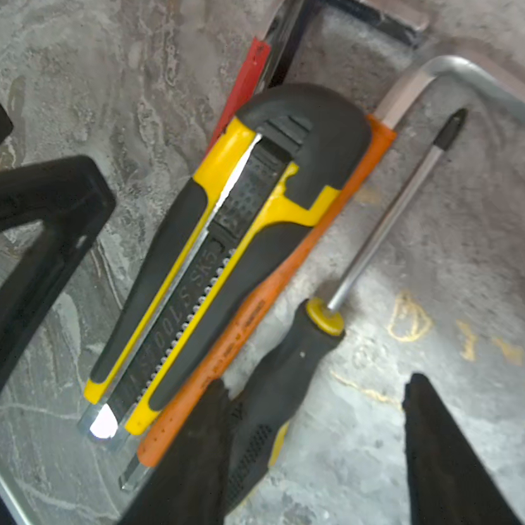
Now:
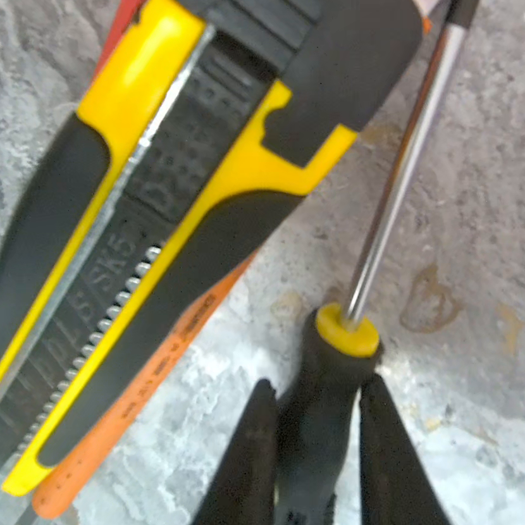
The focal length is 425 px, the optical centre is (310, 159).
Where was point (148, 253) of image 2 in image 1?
[223, 261]
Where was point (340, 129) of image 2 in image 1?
[327, 188]
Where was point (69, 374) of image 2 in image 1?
[172, 343]
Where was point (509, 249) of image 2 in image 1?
[460, 278]
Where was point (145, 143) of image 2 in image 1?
[224, 194]
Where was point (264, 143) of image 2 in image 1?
[285, 194]
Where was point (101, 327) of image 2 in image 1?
[194, 310]
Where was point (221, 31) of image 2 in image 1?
[263, 136]
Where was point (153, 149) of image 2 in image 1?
[228, 197]
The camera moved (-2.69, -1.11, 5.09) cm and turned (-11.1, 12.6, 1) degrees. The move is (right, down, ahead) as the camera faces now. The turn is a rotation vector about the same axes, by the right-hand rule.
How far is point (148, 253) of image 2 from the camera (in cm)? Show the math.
In image 1: (223, 261)
Lens distortion: small, but non-square pixels can throw off triangulation
Depth by eye ≈ 7.5 cm
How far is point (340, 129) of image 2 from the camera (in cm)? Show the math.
In image 1: (327, 188)
Lens distortion: small
Corrected for the turn = (327, 188) rotated by (11.1, -12.6, -1) degrees = (232, 105)
Parallax in x = 232 - 340 = -108 px
Pixels from centre = 232 - 310 = -78 px
Depth = (focal length · move right - pixels from centre · move ahead) / parallax = (425 · (-2.69) - (-78) · 5.09) / (-108) = (-1143.25 - (-397.02)) / (-108) = -746.23 / (-108) = 6.9 cm
